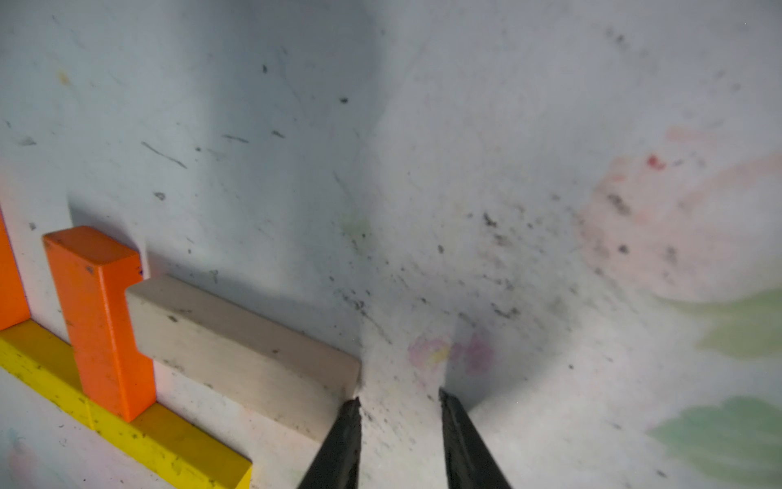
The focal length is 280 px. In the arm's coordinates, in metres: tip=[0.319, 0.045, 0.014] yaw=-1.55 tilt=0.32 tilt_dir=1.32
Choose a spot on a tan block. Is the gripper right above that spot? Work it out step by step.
Tan block: at (237, 346)
Going straight down, the gripper lands at: (398, 401)
Gap right in the image ≈ -0.053 m
Gap up in the image ≈ 0.019 m
Image right, in the arm's axes = (cos(yaw), sin(yaw)) = (cos(-1.55), sin(-1.55)) = (0.021, -1.000)
Image up, in the arm's axes = (-sin(yaw), cos(yaw)) = (1.000, 0.021)
Move = gap right · image right + gap up · image up = -0.053 · (0.021, -1.000) + 0.019 · (1.000, 0.021) = (0.018, 0.053) m
New position = tip + move = (0.319, 0.045) + (0.018, 0.053) = (0.337, 0.098) m
Length of the move = √(0.018² + 0.053²) = 0.056 m
Lined up (within 0.02 m)? 0.056 ≥ 0.02, so no
